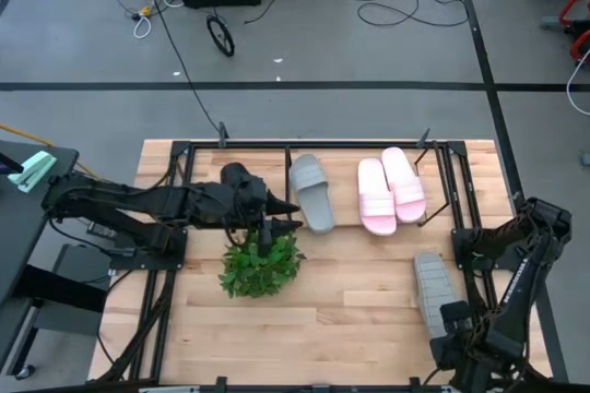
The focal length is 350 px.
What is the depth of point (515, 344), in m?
0.595
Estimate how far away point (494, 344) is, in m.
0.600
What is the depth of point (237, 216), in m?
0.675
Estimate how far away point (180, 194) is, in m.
0.660
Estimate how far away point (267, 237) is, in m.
0.641
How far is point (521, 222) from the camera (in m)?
0.662
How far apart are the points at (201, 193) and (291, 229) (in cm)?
20.3
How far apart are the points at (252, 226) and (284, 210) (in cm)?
8.8
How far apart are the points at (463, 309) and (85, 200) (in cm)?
82.3
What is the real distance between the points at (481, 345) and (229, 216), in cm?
51.9
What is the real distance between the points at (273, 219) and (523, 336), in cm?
48.7
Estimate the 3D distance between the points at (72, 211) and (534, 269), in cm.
86.7
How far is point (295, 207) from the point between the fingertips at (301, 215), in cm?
2.2
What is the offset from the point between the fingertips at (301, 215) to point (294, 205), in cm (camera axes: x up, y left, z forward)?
2.1, 1.4, 0.6
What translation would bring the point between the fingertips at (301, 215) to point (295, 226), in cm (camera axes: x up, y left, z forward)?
-2.1, 1.0, -2.3
